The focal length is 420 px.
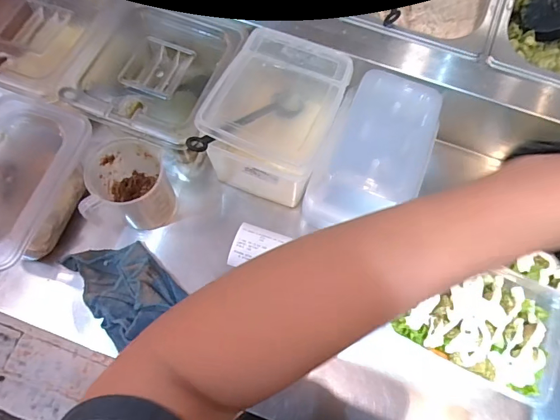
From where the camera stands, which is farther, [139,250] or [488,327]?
[139,250]

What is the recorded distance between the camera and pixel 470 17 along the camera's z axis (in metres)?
0.499

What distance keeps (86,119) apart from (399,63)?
0.348 m

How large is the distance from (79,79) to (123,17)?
112mm

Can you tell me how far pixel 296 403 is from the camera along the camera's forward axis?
0.433 m

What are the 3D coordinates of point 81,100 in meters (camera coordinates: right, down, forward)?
(-0.206, -0.113, 0.435)

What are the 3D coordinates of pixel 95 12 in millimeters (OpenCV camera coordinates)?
(-224, -241, 511)

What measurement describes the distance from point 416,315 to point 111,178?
35.8 centimetres

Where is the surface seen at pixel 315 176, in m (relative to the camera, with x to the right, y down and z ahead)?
(0.038, -0.036, 0.445)

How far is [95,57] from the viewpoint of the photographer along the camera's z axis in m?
0.465

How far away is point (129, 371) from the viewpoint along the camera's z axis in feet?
0.652

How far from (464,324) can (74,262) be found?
1.377 feet

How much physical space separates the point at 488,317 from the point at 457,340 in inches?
1.62

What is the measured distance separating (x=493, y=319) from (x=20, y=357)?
1202 mm

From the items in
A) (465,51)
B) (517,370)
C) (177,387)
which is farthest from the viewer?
(465,51)

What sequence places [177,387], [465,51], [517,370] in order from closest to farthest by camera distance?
1. [177,387]
2. [517,370]
3. [465,51]

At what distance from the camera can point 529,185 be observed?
0.183 meters

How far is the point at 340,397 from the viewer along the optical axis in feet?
1.420

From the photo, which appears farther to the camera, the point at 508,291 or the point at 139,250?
the point at 139,250

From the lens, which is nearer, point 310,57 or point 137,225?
point 310,57

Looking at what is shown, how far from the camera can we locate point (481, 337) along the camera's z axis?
41.3 cm

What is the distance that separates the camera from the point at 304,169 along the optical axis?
1.433ft

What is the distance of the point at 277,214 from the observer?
0.509 m
